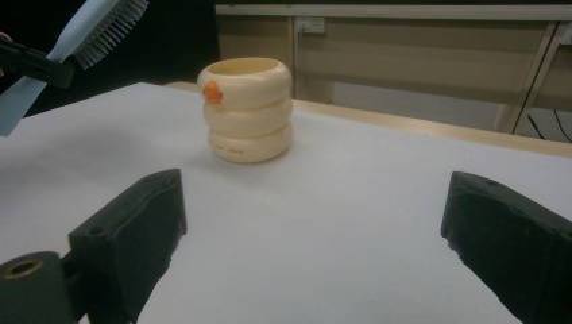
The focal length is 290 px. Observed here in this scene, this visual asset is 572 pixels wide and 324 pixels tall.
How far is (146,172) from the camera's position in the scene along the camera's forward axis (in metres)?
0.329

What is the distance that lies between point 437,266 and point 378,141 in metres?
0.193

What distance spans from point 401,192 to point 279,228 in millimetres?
124

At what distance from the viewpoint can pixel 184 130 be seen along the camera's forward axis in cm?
42.0

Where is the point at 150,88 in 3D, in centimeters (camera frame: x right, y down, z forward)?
(-27.5, -14.9, 59.4)

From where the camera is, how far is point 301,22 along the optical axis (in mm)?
1648

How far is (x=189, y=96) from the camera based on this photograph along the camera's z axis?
0.544 m

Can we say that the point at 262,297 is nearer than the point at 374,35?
Yes

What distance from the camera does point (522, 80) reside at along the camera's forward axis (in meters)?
1.338

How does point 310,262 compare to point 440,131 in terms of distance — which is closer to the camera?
point 310,262

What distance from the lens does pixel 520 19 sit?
121.5 cm

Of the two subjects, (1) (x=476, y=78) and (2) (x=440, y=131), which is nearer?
(2) (x=440, y=131)

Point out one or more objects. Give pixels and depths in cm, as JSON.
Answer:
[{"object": "cup", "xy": [247, 108], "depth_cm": 30.1}, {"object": "brush", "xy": [81, 34], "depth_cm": 29.2}]

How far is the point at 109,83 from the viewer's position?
930 mm

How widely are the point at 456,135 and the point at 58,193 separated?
1.651 feet

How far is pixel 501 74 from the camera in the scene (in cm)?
136.7

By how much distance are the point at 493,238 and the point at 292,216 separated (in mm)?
191

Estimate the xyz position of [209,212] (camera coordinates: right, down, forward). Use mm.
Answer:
(-69, 46, 267)
